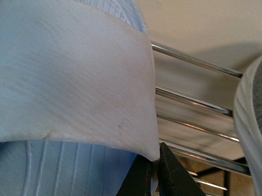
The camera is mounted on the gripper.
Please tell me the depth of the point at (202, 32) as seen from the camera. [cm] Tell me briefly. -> The distance from the camera to the point at (202, 32) is 24 centimeters.
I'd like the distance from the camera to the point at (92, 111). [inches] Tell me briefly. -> The range from the camera to the point at (92, 111) is 3 inches.
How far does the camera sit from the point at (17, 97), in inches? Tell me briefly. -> The distance from the camera to the point at (17, 97) is 3 inches.
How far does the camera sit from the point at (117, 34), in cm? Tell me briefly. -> The range from the camera to the point at (117, 34) is 10 centimeters.
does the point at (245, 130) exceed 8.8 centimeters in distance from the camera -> Yes
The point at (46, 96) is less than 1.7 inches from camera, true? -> No
